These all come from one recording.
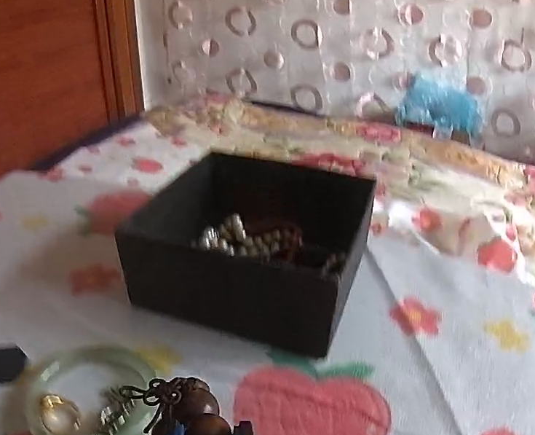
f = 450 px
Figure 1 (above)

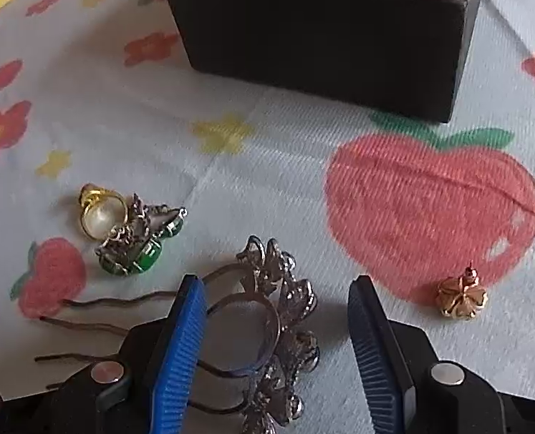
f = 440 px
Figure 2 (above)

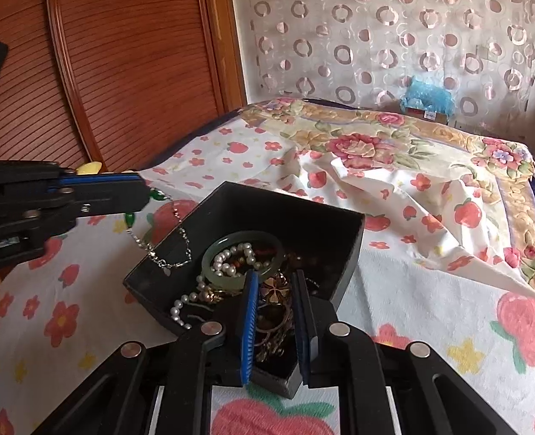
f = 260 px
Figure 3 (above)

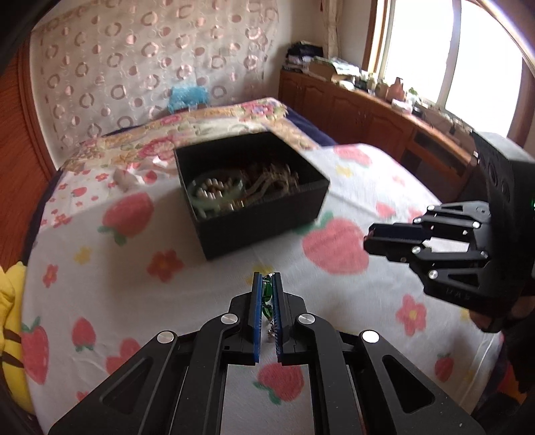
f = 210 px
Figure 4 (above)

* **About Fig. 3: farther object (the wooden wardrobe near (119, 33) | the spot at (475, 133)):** the spot at (475, 133)
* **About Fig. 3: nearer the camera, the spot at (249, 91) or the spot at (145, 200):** the spot at (145, 200)
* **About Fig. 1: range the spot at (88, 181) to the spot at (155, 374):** 27cm
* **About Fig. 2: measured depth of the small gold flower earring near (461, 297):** 12cm
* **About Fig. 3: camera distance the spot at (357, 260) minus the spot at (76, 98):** -41cm
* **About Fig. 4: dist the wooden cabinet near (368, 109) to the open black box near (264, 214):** 143cm
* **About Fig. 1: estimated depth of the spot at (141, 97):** 239cm
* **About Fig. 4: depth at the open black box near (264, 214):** 17cm
